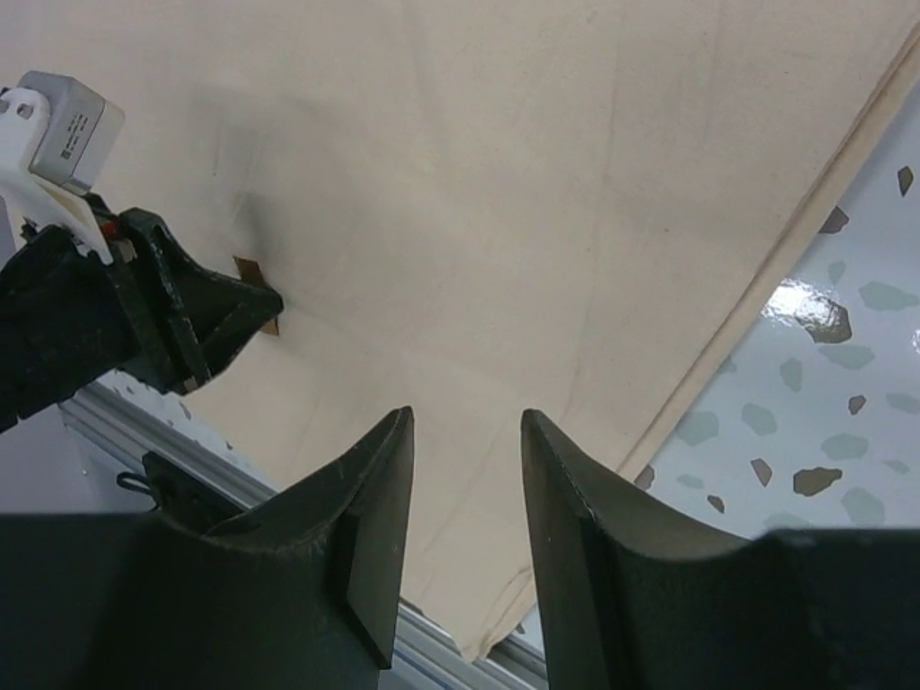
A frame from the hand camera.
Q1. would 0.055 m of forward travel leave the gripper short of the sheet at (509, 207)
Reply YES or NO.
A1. YES

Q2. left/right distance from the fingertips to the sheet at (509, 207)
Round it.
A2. right 0.02 m

